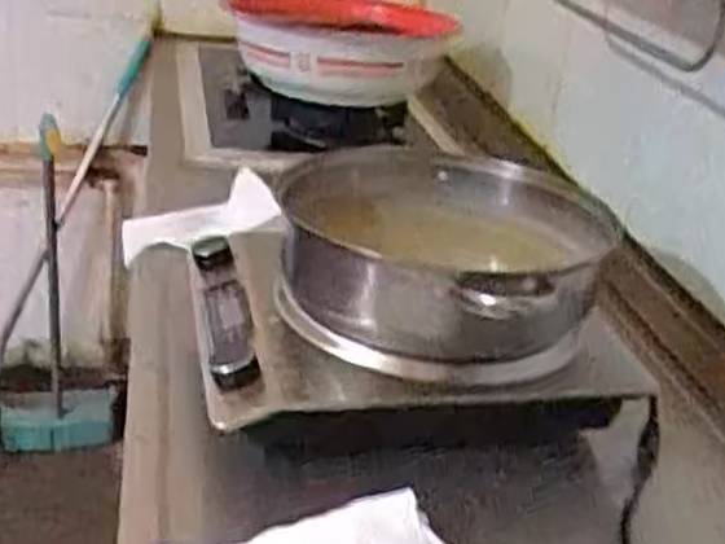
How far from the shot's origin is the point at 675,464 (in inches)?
32.51

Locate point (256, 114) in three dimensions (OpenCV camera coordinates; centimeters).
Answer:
(-20.2, -30.2, 186.8)

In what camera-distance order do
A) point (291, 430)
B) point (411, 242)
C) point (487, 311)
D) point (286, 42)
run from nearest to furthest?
point (487, 311) → point (291, 430) → point (411, 242) → point (286, 42)

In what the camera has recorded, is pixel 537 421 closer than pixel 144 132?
Yes

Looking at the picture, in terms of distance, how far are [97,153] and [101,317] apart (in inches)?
14.29

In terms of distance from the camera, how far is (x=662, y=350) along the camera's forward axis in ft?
2.788

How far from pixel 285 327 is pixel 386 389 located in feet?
0.515

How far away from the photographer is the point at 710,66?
33.61 inches

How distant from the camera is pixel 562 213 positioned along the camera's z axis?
1.035 metres

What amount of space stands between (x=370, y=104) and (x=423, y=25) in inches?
6.28

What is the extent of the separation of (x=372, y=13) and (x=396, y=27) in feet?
0.237

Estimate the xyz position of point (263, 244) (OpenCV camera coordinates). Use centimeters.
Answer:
(-10.4, -2.9, 102.5)

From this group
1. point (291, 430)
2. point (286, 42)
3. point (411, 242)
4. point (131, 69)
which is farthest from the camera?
point (131, 69)

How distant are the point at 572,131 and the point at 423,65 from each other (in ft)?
1.211

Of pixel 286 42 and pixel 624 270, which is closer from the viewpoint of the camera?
pixel 624 270

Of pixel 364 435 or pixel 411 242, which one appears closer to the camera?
pixel 364 435

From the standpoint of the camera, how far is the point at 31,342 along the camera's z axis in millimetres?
2341

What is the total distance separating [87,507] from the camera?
192.2 cm

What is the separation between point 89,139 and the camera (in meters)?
2.084

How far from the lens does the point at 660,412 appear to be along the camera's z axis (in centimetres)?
84.3

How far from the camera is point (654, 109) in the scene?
1.034 meters

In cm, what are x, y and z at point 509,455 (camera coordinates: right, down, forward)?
(12.6, 15.8, 82.9)

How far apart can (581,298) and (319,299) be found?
229mm
